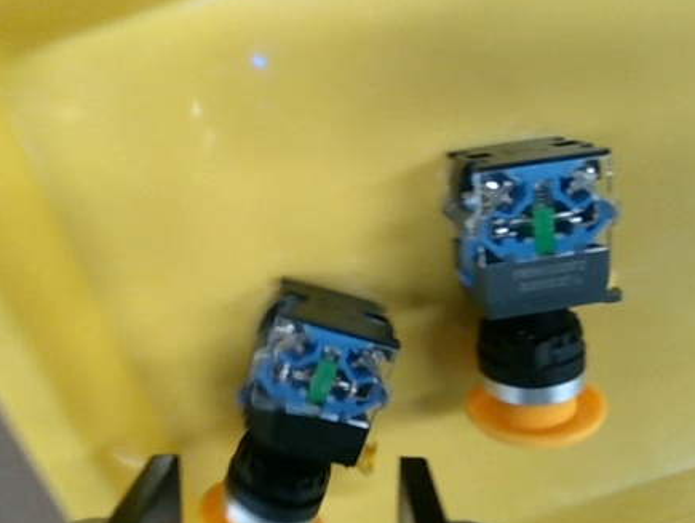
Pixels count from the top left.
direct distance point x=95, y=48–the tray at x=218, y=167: 41mm
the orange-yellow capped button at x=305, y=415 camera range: 160mm
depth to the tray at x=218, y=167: 165mm
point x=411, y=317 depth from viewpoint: 187mm
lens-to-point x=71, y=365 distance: 161mm
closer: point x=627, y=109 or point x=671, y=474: point x=627, y=109
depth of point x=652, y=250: 188mm
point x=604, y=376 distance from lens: 202mm
